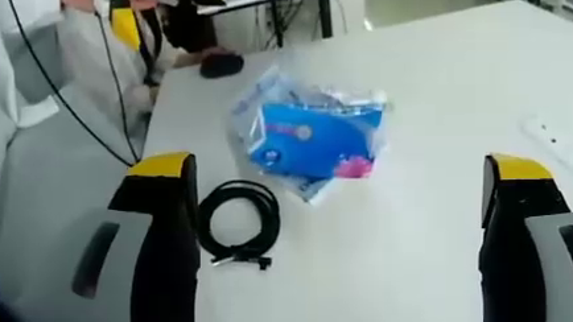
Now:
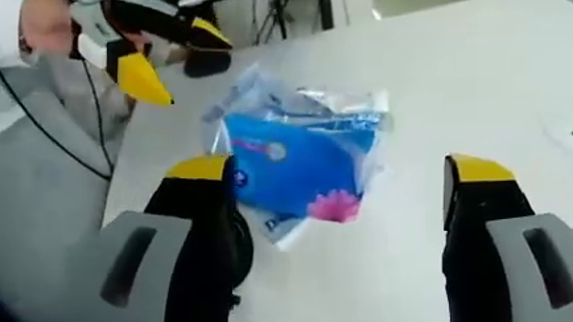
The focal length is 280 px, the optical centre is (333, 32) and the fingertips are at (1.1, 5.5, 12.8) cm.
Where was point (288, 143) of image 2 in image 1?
[313, 125]
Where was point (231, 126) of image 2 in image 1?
[267, 114]
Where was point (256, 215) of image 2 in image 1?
[291, 181]
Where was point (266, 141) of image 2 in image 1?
[295, 125]
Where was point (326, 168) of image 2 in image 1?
[344, 142]
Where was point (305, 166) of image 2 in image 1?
[327, 143]
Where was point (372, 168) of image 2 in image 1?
[380, 141]
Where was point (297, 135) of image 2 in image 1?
[319, 119]
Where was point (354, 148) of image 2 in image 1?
[365, 126]
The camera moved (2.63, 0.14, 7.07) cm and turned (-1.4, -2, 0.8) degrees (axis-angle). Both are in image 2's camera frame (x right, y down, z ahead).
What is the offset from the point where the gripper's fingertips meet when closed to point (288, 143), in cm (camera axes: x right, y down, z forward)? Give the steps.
In image 1: (313, 125)
Lens distortion: too large to triangulate
Estimated depth ≈ 20.5 cm
Right of the camera ≈ -3.5 cm
Down from the camera ≈ 8.7 cm
Offset = (right, down, depth) − fingertips = (-3.5, 8.7, 20.5) − (1.1, 5.5, 12.8) = (-4.6, 3.2, 7.7) cm
Would the fingertips close on that exact spot? no
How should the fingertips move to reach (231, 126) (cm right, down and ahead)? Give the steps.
In image 1: (267, 114)
Lens distortion: too large to triangulate
Estimated depth ≈ 21.4 cm
Right of the camera ≈ -8.5 cm
Down from the camera ≈ 7.9 cm
Offset = (right, down, depth) − fingertips = (-8.5, 7.9, 21.4) − (1.1, 5.5, 12.8) = (-9.6, 2.4, 8.6) cm
Would the fingertips close on that exact spot? no
